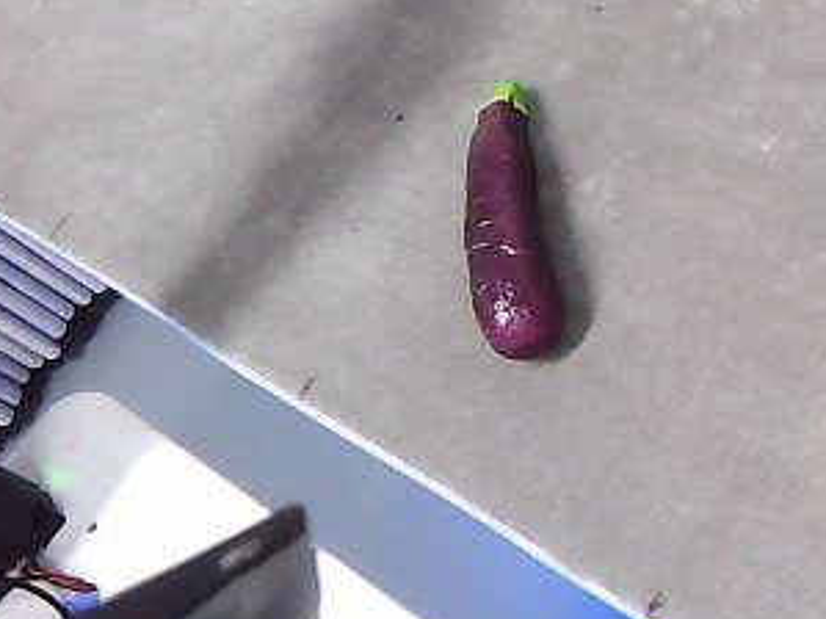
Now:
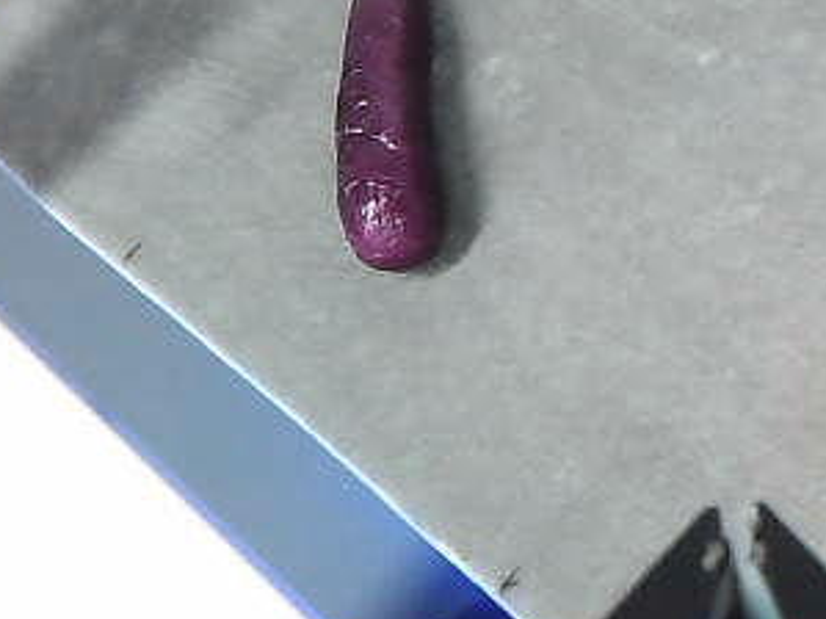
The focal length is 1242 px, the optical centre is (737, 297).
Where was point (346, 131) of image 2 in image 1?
[474, 248]
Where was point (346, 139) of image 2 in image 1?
[474, 254]
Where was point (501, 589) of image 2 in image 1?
[648, 613]
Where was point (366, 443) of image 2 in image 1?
[517, 508]
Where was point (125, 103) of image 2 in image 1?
[291, 268]
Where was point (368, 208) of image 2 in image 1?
[499, 304]
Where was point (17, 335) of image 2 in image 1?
[218, 469]
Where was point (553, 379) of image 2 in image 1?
[672, 428]
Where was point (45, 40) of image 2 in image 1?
[221, 231]
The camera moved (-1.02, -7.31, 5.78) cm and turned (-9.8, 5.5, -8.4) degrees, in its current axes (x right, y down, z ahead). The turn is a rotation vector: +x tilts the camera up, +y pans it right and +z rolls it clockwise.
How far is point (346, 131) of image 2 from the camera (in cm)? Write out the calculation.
Same point in image 1: (474, 248)
Lens distortion: small
With the camera's turn undone = (474, 248) rotated by (9.8, -5.5, 8.4) degrees = (365, -21)
Parallax in y = -21 - 131 = -152 px
Pixels from centre = -21 - 297 = -318 px
Depth = (focal length * move down - pixels from centre * move ahead) / parallax = (1242 * (-7.31) - (-318) * 5.78) / (-152) = (-9079.02 - (-1838.04)) / (-152) = -7240.98 / (-152) = 47.6 cm
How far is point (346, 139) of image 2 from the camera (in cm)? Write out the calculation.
Same point in image 1: (474, 254)
Lens distortion: small
With the camera's turn undone = (474, 254) rotated by (9.8, -5.5, 8.4) degrees = (364, -15)
Parallax in y = -15 - 139 = -154 px
Pixels from centre = -15 - 297 = -312 px
Depth = (focal length * move down - pixels from centre * move ahead) / parallax = (1242 * (-7.31) - (-312) * 5.78) / (-154) = (-9079.02 - (-1803.36)) / (-154) = -7275.66 / (-154) = 47.2 cm
